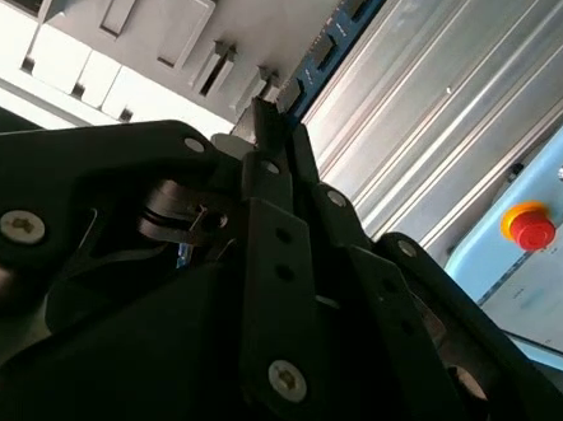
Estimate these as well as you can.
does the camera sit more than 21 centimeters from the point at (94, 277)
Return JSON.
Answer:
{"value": false}
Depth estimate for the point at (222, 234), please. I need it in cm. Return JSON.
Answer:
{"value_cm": 10.8}
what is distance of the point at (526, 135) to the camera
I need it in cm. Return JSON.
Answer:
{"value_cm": 40.6}
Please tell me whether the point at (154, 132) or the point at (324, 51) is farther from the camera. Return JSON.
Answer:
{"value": "point at (324, 51)"}
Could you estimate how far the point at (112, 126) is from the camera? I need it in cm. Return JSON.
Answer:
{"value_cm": 10.3}
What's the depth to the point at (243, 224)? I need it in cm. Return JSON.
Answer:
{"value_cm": 9.8}
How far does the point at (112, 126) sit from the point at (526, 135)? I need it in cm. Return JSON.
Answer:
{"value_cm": 38.0}
